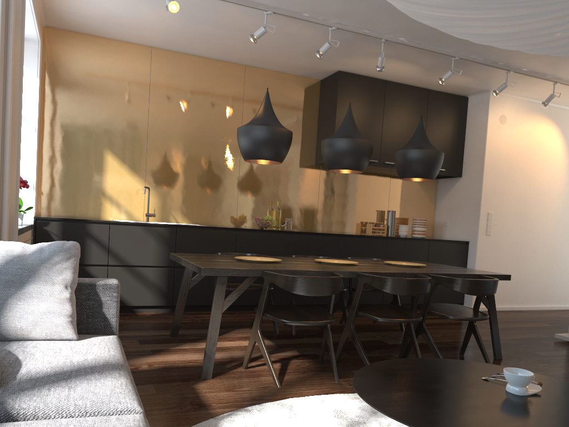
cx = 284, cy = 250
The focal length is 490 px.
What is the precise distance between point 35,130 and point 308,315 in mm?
3218

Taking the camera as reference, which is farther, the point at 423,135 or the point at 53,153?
the point at 53,153

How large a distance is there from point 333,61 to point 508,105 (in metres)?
2.48

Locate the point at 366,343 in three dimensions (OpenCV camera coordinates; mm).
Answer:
(693, 789, 4154)

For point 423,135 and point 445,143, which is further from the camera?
point 445,143

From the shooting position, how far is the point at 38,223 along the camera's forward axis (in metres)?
4.41

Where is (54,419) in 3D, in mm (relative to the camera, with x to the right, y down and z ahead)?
(-607, 447, 1299)

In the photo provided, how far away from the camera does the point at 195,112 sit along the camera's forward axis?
220 inches

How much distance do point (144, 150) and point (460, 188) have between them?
13.4 ft

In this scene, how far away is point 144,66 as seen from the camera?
5.32m

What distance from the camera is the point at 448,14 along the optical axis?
114 cm

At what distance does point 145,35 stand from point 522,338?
15.8 ft

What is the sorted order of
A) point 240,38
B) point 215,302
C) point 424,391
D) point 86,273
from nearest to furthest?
1. point 424,391
2. point 215,302
3. point 86,273
4. point 240,38

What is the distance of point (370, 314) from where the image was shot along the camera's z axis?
3327mm

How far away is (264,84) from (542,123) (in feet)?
12.3

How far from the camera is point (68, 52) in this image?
198 inches

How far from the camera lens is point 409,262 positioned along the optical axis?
15.3 ft

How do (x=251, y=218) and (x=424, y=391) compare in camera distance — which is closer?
(x=424, y=391)

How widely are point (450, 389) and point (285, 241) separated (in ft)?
12.6

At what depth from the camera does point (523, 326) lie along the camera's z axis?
17.8ft

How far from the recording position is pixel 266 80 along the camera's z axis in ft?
19.3

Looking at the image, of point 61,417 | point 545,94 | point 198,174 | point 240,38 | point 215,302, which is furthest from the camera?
point 545,94

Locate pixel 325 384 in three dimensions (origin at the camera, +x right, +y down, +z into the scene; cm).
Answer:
(26, 82, 303)
